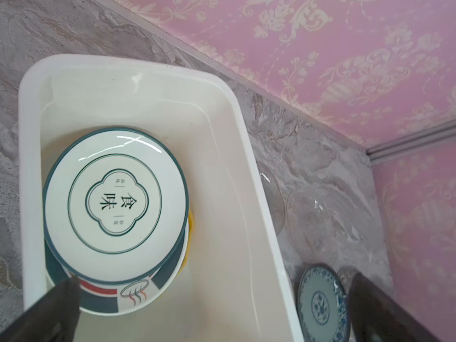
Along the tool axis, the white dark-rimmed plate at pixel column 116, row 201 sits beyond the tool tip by 21.9 cm.
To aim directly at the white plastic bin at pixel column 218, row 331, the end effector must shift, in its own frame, down.
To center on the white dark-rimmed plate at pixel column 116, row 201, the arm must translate left.
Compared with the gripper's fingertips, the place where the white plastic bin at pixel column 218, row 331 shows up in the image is lower.
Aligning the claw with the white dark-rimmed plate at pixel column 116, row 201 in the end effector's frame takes 12.0 cm left and 14.3 cm down.
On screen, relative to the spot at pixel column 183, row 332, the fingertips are higher.
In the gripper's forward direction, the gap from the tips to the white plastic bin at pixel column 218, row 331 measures 15.1 cm.
